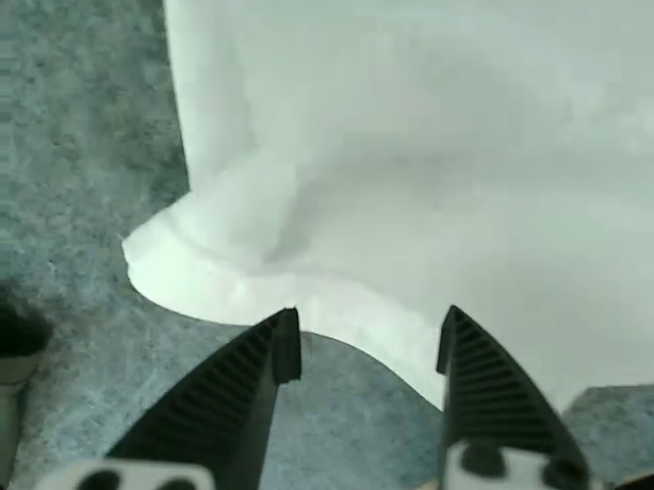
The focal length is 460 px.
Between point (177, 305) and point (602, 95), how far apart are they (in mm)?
168

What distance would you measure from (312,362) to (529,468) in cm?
12.6

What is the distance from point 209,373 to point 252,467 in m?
0.02

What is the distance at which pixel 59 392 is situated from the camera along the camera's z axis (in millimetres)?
195

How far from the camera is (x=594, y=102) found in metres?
0.15

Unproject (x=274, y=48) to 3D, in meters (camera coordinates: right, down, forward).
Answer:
(-0.016, -0.062, 0.145)

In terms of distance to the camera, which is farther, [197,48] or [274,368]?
[197,48]

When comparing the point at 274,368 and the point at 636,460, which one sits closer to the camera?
the point at 274,368

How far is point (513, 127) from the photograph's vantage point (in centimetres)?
15.5

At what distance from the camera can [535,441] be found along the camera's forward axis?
7.9cm

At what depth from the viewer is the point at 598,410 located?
20.6 centimetres

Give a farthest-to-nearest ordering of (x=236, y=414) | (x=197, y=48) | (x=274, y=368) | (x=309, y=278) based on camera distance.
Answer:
(x=309, y=278), (x=197, y=48), (x=274, y=368), (x=236, y=414)

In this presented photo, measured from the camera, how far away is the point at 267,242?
0.17 meters

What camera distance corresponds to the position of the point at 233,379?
10.1 centimetres

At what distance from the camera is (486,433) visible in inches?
3.22

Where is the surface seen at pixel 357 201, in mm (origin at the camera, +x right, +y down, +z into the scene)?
(11, -16, 164)

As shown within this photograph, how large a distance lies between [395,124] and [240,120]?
0.05 metres

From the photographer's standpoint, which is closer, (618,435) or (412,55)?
(412,55)

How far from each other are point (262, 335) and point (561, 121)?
0.12m

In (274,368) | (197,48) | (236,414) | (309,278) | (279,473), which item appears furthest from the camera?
(279,473)

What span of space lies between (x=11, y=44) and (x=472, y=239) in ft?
0.55

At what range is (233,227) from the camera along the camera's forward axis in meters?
0.17

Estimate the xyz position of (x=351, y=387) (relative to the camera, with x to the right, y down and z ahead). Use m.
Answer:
(0.011, 0.061, 0.197)
